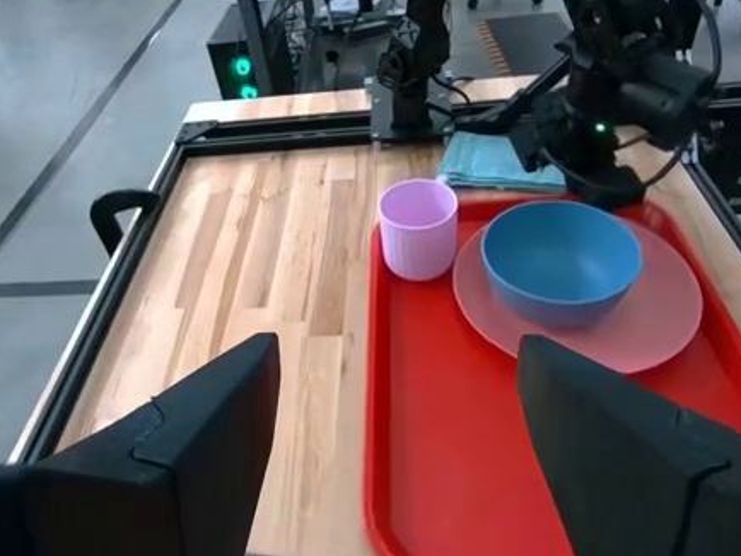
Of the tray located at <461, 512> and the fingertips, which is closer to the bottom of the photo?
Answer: The tray located at <461, 512>.
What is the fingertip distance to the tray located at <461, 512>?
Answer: 40.0 cm.
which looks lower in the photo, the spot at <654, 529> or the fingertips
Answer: The spot at <654, 529>.
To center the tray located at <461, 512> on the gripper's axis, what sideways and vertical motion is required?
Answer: Right by 7.6 cm, then down by 29.2 cm.
